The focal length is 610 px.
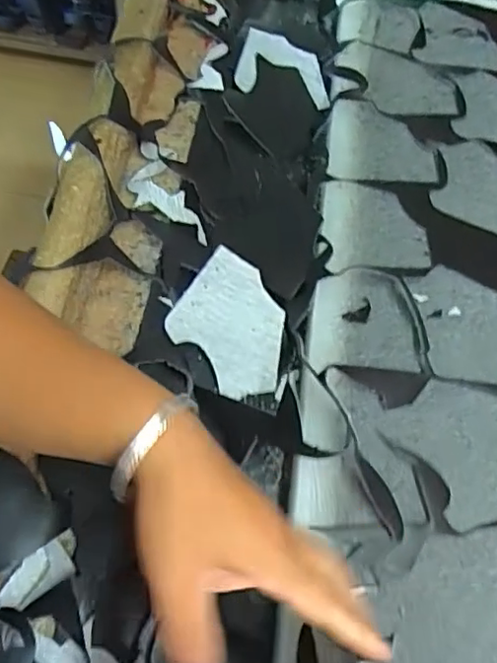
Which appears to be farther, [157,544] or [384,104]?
[384,104]

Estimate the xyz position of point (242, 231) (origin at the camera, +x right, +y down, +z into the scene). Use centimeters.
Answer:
(-0.7, -10.1, 61.0)

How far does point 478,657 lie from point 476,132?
0.488m

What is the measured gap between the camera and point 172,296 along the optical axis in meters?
0.523

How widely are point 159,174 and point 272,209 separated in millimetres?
117

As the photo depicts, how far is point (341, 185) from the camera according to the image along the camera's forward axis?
0.584 metres

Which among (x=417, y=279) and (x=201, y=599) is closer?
(x=201, y=599)

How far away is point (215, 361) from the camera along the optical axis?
1.685 ft

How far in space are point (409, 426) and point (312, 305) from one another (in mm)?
129

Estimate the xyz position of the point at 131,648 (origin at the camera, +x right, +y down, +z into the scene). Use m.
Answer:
(-0.078, 0.211, 0.403)

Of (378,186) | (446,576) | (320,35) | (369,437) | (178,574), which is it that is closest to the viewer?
(178,574)

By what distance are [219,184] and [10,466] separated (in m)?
0.332

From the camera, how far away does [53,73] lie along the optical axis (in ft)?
6.120

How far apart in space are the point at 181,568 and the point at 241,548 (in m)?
0.029

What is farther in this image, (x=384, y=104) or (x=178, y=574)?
(x=384, y=104)

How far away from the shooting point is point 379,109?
2.115 ft

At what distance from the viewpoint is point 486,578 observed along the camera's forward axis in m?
0.421

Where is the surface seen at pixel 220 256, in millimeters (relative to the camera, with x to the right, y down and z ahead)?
(-25, -67, 540)

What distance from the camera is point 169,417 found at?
316mm

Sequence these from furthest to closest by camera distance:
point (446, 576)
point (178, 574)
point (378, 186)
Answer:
point (378, 186)
point (446, 576)
point (178, 574)

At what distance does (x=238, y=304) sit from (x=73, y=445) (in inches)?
9.28

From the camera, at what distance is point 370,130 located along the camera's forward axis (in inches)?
24.78

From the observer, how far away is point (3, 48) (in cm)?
179.0
